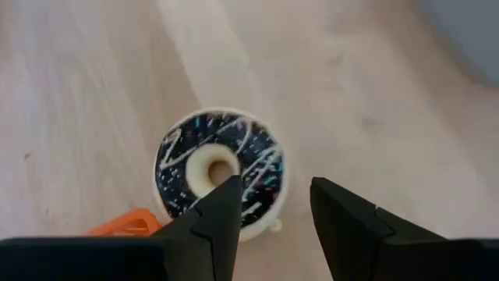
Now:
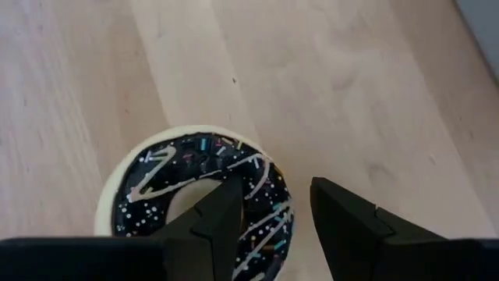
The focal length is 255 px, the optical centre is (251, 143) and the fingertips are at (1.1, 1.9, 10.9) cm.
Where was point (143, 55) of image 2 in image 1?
[176, 57]
